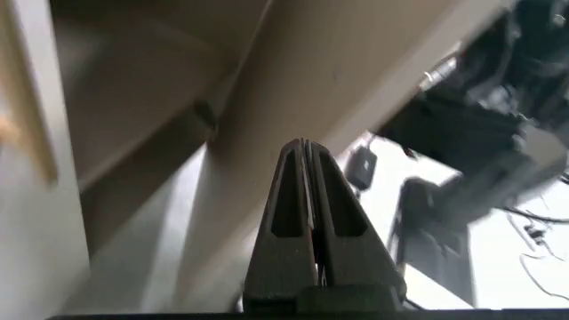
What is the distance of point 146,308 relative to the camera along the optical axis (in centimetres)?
60.1

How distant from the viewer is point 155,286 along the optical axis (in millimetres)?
621

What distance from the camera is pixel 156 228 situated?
667mm

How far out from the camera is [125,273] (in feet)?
1.967

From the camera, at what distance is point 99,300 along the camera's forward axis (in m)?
0.556

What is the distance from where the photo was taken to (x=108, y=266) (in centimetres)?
58.8
